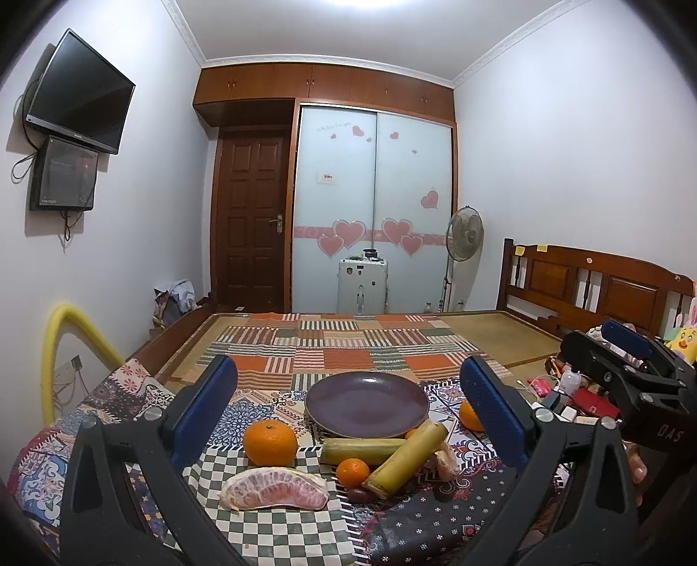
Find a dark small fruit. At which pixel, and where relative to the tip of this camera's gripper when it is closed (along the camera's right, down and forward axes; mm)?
(360, 494), offset (12, 190, 85)

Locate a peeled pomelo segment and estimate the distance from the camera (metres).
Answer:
(273, 494), 0.205 metres

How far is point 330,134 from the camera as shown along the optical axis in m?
2.113

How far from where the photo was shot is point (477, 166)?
1987 mm

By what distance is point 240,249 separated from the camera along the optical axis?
8.911ft

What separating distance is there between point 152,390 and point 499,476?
712 mm

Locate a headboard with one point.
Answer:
(597, 288)

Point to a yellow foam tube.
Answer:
(49, 355)

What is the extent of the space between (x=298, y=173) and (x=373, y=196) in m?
0.688

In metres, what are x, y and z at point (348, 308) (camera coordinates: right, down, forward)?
(-0.006, 0.205, 2.017)

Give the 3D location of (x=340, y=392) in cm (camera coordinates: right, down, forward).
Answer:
(-1.4, 19.2, 43.2)

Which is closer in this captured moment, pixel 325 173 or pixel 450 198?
pixel 325 173

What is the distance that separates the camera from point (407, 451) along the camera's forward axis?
0.783 feet

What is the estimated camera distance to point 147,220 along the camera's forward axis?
4.787 feet

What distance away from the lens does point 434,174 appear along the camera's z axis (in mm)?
2291

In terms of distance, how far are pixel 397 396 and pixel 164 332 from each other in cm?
83.0

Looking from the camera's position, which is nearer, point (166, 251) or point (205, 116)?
point (166, 251)

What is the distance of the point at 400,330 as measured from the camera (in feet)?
4.305

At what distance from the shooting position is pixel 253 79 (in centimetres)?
183.4

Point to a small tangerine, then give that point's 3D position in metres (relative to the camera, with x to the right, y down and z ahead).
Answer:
(352, 473), at (0.003, 0.205, 0.232)

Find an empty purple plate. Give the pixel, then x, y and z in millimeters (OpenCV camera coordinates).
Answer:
(367, 403), at (30, 201, 406)

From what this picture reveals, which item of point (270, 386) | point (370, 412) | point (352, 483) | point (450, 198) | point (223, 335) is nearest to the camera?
point (352, 483)

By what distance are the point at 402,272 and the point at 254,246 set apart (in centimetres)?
156.2
